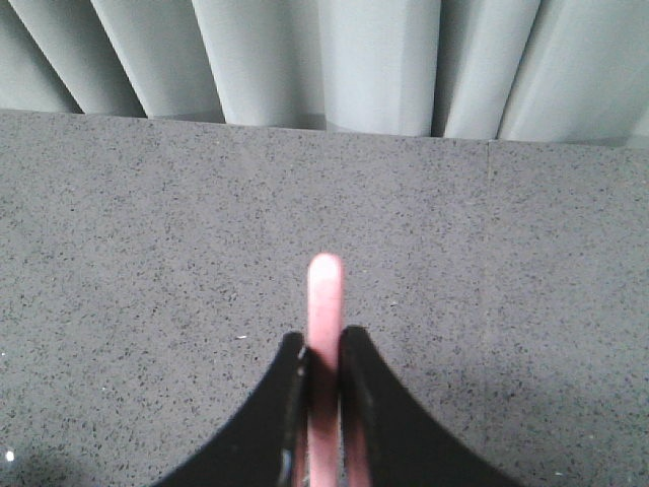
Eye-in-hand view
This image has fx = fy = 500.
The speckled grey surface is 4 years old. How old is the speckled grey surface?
4 years

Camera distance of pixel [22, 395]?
That's 0.320 m.

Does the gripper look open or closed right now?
Mostly closed

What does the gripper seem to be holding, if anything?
A slim pink stick-like object

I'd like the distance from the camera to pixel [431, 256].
Close to 0.352 m.

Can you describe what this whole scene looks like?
A speckled dark grey surface fills most of the view, with pale, pleated fabric-like folds hanging along its far edge. In the lower middle, a slim pink stick-like object with a rounded tip points away from the camera, between blurry dark shapes that look like gripper fingers.

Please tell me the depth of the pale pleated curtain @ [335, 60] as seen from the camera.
Its depth is about 0.404 m.

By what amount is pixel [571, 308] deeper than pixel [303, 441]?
Close to 0.249 m.

